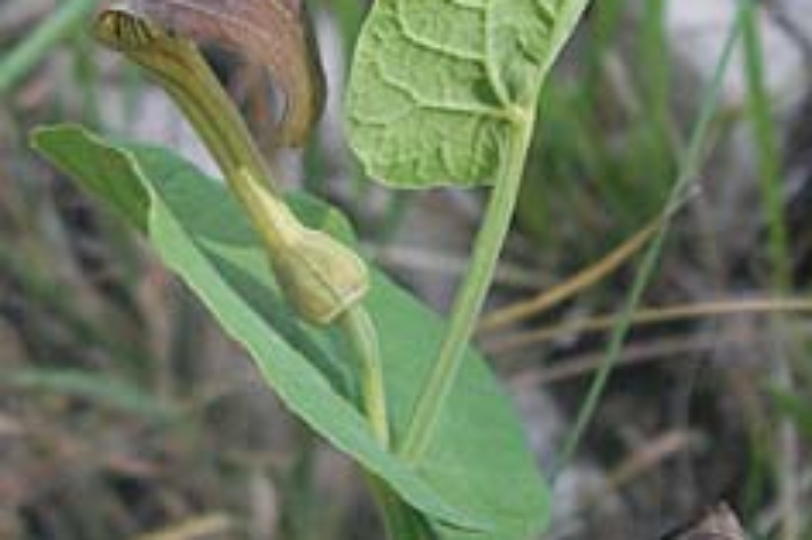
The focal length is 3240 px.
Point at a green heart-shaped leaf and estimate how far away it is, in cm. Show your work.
Pixel: (314, 359)
Edge pixels: (63, 125), (541, 527)
Apparent size = sqrt((541 - 63)^2 + (527 - 125)^2) = 625 px
True size ≈ 5.4 cm
Depth = focal length * true size / apparent size = 3240 * 5.4 / 625 = 28.0 cm
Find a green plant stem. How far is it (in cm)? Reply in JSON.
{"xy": [414, 452], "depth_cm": 27.0}
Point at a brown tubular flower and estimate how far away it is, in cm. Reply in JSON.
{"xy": [263, 39], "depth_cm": 24.9}
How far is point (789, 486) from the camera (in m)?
0.385
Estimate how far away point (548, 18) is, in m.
0.255
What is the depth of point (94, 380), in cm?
40.3
